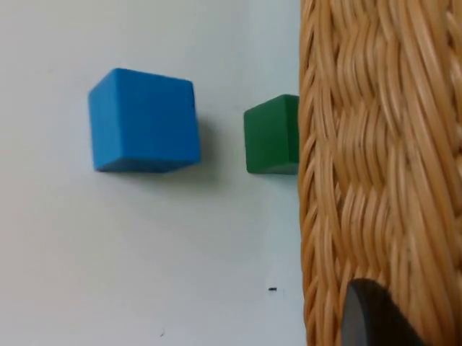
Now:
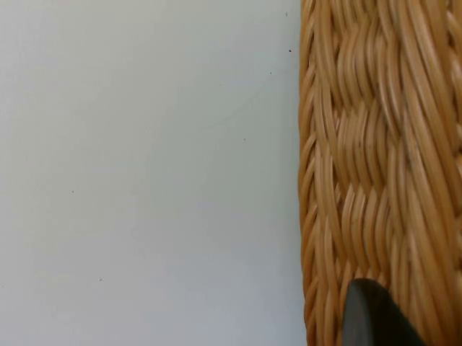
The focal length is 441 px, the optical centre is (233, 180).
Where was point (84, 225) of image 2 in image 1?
out of view
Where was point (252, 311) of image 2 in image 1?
out of view
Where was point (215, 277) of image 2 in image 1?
out of view
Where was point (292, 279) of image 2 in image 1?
out of view
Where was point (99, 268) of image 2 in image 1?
out of view
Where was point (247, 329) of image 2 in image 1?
out of view
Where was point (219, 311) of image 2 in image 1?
out of view
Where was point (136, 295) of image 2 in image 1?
out of view
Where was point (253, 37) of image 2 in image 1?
out of view
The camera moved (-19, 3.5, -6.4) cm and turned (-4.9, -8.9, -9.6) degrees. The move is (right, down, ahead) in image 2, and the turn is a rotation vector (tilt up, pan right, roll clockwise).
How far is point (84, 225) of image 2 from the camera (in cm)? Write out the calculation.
In image 1: out of view, so can't triangulate
Estimated depth ≈ 24.9 cm
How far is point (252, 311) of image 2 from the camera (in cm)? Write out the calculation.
In image 1: out of view, so can't triangulate
Estimated depth ≈ 29.5 cm
